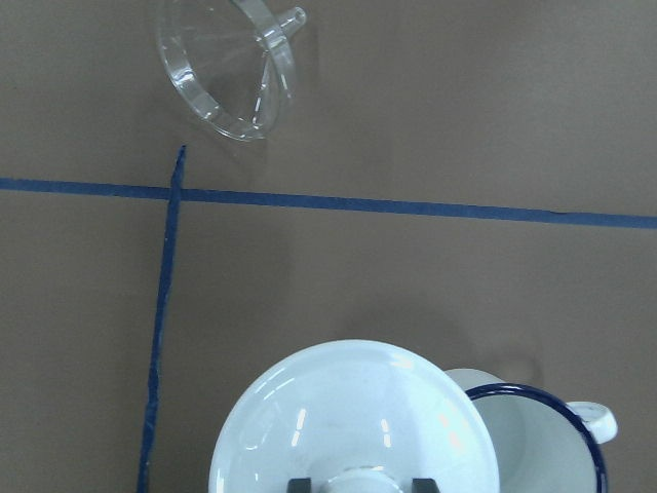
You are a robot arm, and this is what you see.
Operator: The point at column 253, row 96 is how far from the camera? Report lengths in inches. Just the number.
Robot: 15.2
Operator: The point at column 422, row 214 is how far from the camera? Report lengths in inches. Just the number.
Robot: 14.7
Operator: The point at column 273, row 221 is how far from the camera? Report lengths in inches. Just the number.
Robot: 14.9
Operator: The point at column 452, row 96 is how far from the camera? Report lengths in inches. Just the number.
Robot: 15.0
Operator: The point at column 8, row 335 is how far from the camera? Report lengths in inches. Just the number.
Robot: 14.8
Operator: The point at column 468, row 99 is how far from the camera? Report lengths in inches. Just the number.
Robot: 15.0
